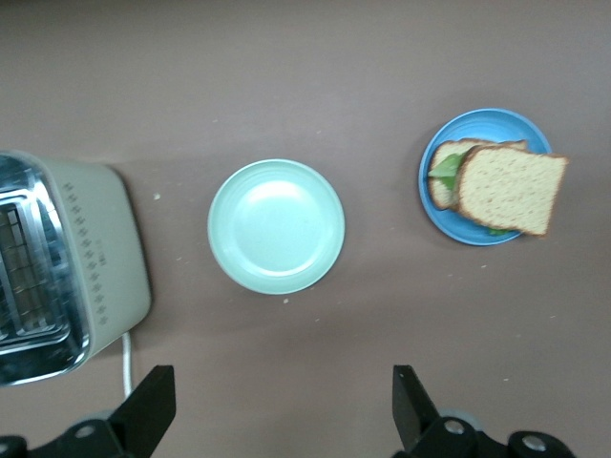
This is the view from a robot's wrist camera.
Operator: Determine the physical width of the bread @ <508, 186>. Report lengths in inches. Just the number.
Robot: 5.6
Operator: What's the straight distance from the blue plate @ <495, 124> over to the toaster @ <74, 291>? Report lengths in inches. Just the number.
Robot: 23.5
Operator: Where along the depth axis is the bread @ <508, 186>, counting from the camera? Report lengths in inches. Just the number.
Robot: 19.6
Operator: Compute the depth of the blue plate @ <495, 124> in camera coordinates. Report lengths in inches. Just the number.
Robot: 21.7
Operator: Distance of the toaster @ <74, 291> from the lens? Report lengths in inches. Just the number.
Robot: 15.5
